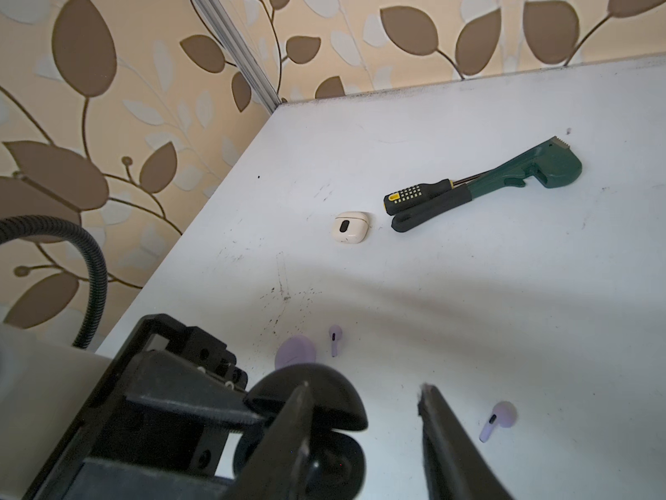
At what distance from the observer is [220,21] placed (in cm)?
65.3

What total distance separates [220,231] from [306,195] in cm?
18.7

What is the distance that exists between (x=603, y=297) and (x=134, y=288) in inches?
30.60

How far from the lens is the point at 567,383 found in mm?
214

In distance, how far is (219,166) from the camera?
736 mm

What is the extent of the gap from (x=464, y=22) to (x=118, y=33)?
0.616 meters

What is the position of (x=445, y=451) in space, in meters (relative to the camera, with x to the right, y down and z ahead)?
(0.027, 0.045, 0.065)

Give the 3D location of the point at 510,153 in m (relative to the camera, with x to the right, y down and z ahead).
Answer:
(0.241, -0.123, 0.351)

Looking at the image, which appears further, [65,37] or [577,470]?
[65,37]

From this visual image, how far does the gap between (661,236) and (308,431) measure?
0.353 metres

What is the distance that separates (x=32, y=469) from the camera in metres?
0.128

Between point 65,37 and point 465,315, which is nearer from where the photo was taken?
point 465,315

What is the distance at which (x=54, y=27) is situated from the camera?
1.625 feet

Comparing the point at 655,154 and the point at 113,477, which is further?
the point at 655,154

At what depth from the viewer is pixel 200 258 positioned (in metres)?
0.552

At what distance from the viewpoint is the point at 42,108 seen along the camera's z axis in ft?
1.646

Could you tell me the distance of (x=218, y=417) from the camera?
126 mm

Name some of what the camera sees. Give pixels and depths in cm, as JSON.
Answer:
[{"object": "lilac case", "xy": [295, 351], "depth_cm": 33.3}, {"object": "closed cream-white case", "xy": [349, 226], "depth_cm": 38.6}, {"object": "green wrench", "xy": [530, 167], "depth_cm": 30.7}, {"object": "black-and-yellow screwdriver", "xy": [416, 195], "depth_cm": 35.7}]
